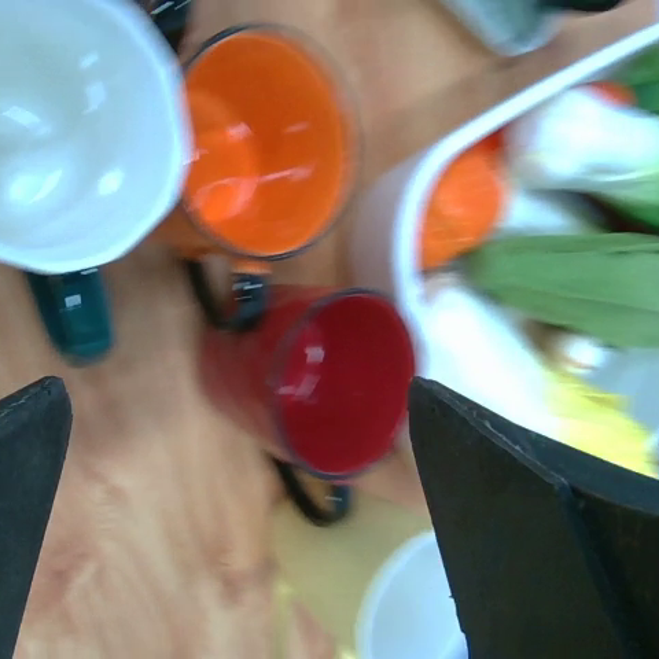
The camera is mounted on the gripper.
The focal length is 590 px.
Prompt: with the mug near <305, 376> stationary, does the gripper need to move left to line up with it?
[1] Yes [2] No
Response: 2

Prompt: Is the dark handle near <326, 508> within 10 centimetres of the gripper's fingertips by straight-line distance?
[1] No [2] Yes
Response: 1

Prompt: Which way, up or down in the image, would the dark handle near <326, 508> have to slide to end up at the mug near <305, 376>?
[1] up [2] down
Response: 1

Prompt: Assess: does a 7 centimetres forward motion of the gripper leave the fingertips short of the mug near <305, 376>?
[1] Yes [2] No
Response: 1

